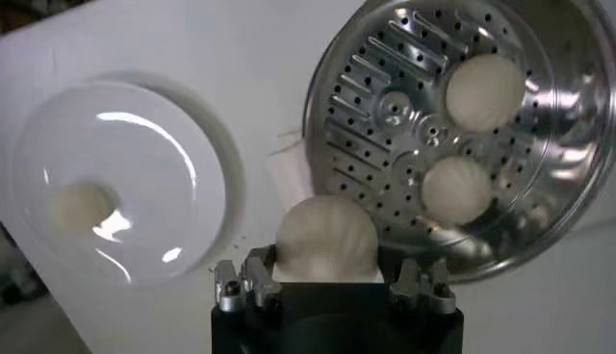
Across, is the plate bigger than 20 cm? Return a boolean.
True

